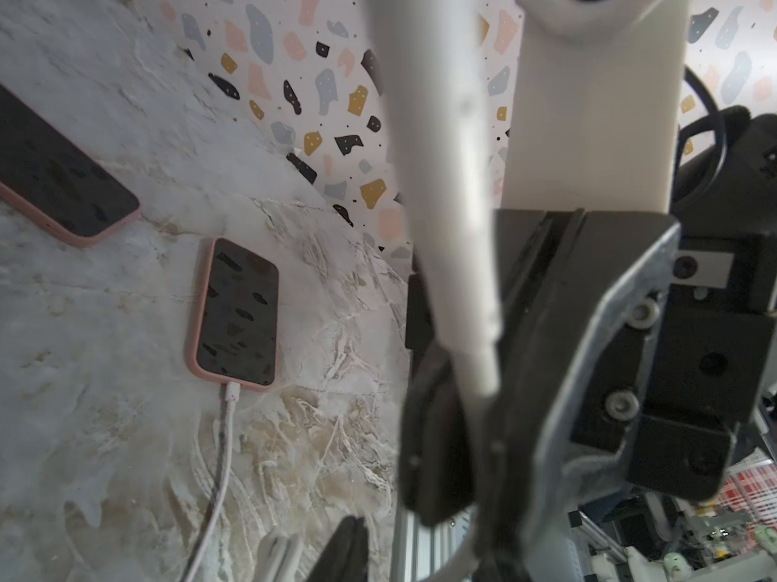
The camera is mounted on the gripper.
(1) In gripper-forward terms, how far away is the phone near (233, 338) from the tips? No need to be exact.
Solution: about 22 centimeters
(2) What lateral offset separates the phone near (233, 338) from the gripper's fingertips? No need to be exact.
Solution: left by 17 centimeters
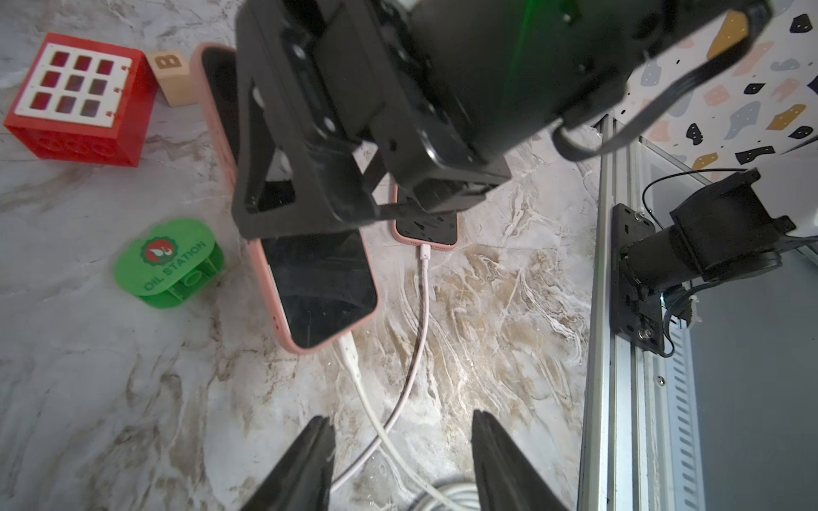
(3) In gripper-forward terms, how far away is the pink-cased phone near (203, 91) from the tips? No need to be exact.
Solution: about 9 centimeters
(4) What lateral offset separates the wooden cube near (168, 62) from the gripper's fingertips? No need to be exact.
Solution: left by 21 centimeters
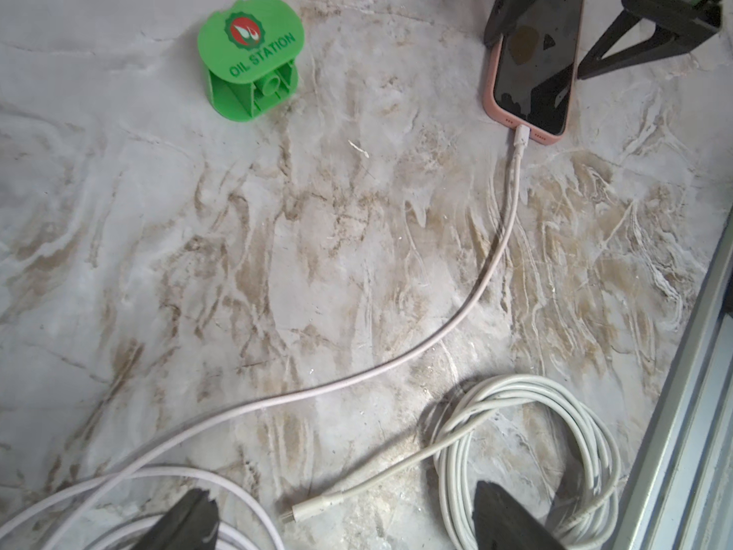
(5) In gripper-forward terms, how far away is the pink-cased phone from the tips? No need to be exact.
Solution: about 24 centimeters
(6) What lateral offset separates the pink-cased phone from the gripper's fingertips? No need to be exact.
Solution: right by 11 centimeters
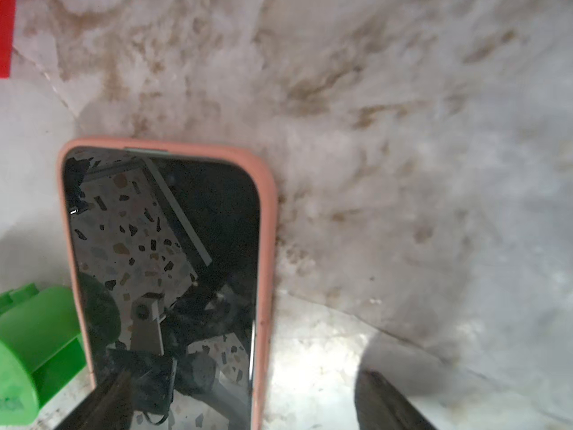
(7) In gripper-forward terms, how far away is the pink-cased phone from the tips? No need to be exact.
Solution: about 1 centimeter
